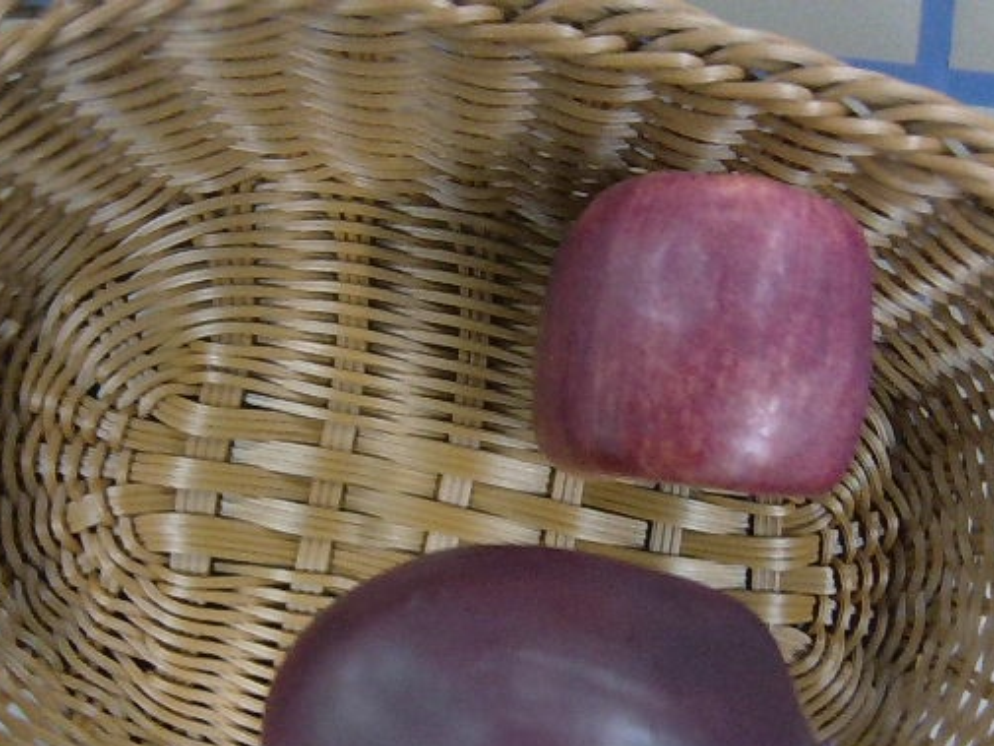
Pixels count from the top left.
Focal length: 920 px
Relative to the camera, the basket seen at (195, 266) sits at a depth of 9.4 inches.
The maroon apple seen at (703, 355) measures 2.7 inches across.
